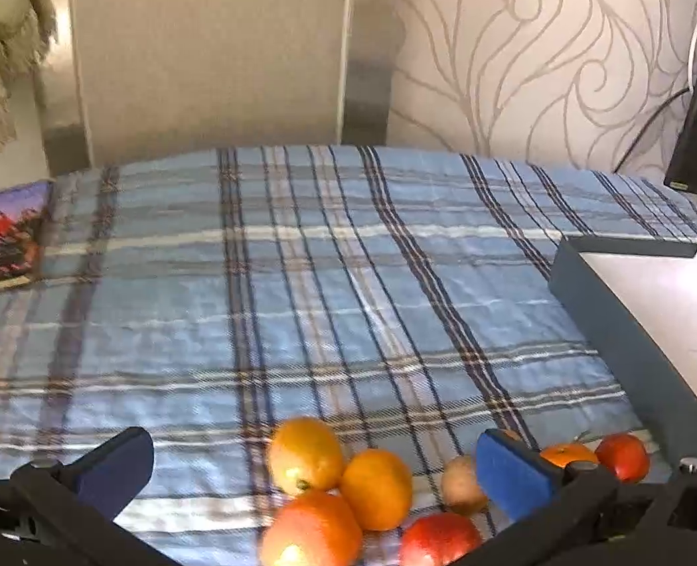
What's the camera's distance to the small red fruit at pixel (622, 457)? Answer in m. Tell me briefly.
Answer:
0.196 m from the camera.
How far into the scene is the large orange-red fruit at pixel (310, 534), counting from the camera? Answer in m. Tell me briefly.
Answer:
About 0.152 m from the camera.
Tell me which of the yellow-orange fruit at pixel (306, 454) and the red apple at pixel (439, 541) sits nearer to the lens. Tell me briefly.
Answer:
Should be the red apple.
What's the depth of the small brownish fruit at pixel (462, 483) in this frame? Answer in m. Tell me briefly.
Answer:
Somewhere near 0.190 m.
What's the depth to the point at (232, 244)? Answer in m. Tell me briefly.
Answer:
0.346 m, roughly.
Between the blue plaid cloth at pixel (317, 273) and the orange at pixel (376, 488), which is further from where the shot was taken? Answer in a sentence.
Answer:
I'd go with the blue plaid cloth.
